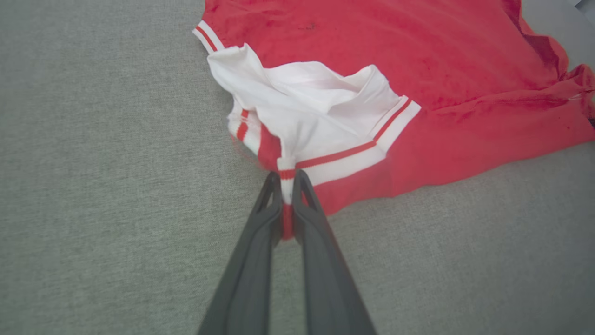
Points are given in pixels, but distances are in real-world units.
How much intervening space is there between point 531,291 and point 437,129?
151 mm

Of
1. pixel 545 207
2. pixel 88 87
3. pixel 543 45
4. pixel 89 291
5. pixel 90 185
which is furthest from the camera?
pixel 543 45

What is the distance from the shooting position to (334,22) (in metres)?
0.229

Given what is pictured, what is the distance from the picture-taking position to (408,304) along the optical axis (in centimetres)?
15.2

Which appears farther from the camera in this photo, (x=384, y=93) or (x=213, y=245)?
(x=384, y=93)

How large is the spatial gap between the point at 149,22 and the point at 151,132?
0.121 m

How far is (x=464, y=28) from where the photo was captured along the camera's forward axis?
25.1cm

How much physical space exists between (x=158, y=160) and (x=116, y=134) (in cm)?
3.8

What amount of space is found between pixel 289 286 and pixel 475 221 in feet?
0.505

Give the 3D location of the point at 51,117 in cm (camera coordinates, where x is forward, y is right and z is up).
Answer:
(16.0, -18.2, 3.1)

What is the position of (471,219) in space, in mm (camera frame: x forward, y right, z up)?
(177, 138, -48)

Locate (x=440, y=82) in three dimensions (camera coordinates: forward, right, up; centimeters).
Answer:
(21.6, 13.7, 7.4)

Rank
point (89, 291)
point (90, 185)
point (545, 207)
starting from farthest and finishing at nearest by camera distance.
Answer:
point (545, 207), point (90, 185), point (89, 291)

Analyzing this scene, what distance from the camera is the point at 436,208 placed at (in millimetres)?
175

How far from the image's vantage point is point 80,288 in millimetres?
125

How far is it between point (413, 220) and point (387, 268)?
41 millimetres

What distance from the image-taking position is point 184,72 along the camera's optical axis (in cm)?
18.7

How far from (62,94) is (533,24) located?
0.539 metres

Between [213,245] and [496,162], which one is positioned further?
[496,162]

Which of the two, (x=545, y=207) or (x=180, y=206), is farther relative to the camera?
(x=545, y=207)

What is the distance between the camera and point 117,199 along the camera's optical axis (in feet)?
0.474

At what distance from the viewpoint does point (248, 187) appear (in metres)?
0.159

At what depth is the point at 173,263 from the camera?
0.450 ft
